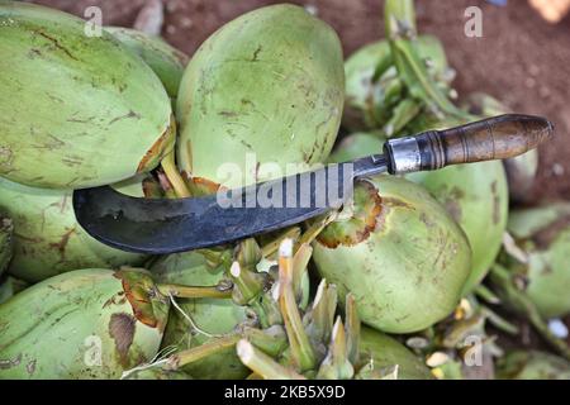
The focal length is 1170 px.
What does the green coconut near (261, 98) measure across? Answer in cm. 15.3
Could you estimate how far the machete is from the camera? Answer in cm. 104.6
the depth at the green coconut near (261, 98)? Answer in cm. 106.0
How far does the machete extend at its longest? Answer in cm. 42.2
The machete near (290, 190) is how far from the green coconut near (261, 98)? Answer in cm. 8.9
